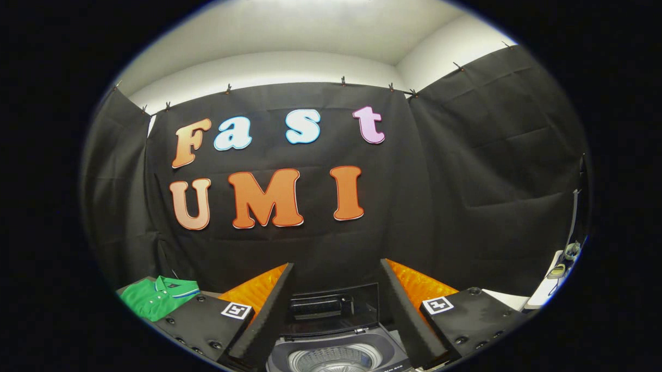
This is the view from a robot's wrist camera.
Q1. quick q: the spot at pixel <450, 215> under 37 cm from the cam? Reply YES or NO.
A1. NO

Q2. Judging from the image, how far is the spot at pixel <320, 277> from the spot at pixel <278, 161>? Answer in cm.
A2. roughly 74.4 cm

Q3. Between the spot at pixel <437, 268> and the spot at pixel <333, 245>, how far is it? Answer in cm.
A3. roughly 71.4 cm

Q4. Give me the difference in range between the spot at pixel <356, 121> and the spot at pixel <278, 161>, the first being farther. Answer in cm.
A4. roughly 14.1 cm

Q5. Estimate the camera's range to the spot at pixel <195, 139>. Answer in cm.
A5. roughly 85.1 cm

Q6. What depth does the camera see the spot at pixel <320, 277> at? Answer in cm.
A6. roughly 82.9 cm

Q7. Say how far the spot at pixel <450, 215> is from the spot at pixel <195, 139>. Answer in cm.
A7. roughly 165.6 cm

